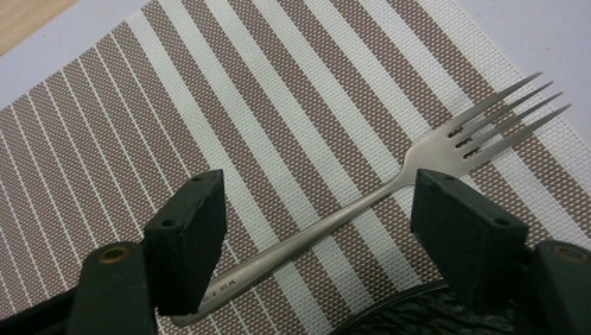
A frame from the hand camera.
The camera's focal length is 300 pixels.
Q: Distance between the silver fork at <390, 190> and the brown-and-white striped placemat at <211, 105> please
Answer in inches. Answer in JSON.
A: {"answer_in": 4.2}
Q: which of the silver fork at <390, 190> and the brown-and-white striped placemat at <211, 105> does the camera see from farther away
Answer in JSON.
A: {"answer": "brown-and-white striped placemat"}
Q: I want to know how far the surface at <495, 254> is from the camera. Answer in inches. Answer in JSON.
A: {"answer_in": 2.5}
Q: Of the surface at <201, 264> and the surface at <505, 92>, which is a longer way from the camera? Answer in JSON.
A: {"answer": "surface at <505, 92>"}
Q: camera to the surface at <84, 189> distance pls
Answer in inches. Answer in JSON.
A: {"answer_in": 6.9}
